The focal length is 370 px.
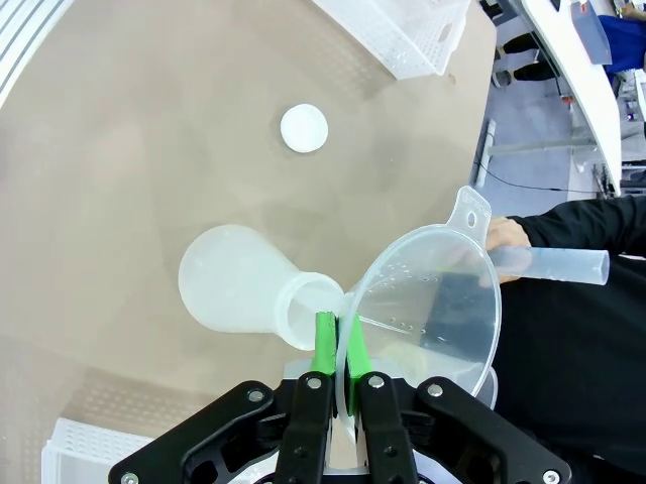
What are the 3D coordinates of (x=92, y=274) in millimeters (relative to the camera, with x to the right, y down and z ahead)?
(-208, 25, 283)

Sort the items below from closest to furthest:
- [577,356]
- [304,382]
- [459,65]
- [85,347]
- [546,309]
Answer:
[304,382]
[85,347]
[577,356]
[546,309]
[459,65]

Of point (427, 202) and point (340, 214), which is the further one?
point (427, 202)

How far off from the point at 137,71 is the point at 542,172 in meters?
2.87

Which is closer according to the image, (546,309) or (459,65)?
(546,309)

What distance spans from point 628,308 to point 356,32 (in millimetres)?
507

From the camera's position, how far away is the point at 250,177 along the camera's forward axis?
1.195ft

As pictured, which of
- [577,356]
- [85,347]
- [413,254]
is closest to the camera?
[413,254]

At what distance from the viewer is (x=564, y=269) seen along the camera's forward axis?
306 millimetres

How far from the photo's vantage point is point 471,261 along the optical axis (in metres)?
0.16

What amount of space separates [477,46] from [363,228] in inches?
17.92

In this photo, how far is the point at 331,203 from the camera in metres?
0.42

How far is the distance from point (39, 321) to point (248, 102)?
0.30 metres

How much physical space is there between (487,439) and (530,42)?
2494 mm

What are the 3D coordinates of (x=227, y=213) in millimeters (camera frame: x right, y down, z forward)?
(-96, -33, 353)

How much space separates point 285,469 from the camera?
0.228ft

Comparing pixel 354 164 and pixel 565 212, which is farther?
pixel 565 212

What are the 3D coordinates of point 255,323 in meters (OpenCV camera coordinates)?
(-0.047, 0.053, 0.244)

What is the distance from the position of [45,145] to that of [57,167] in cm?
2.4

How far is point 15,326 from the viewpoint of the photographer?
0.24 metres

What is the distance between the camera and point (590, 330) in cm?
38.6

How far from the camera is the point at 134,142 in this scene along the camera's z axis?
298 mm

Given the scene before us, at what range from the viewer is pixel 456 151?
545mm
